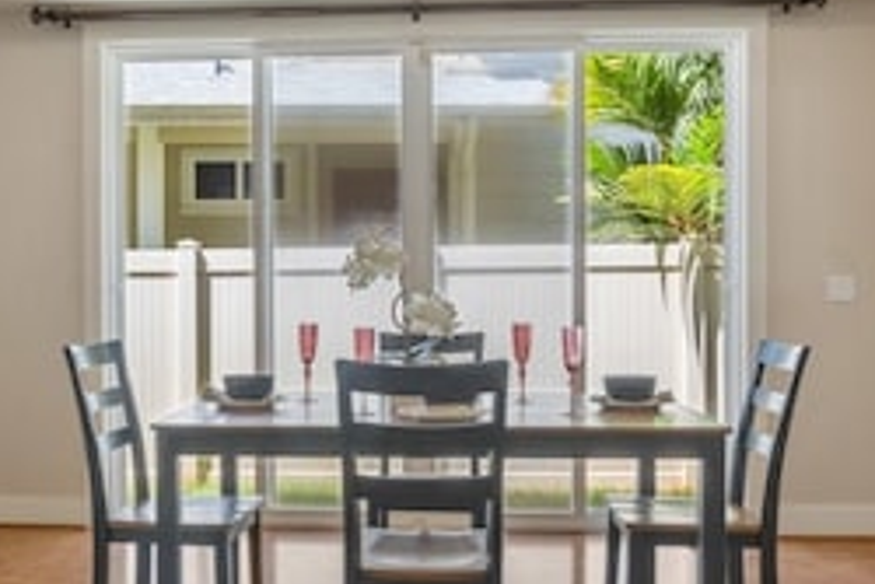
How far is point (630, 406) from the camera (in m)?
3.241
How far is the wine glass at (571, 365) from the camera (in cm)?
343.4
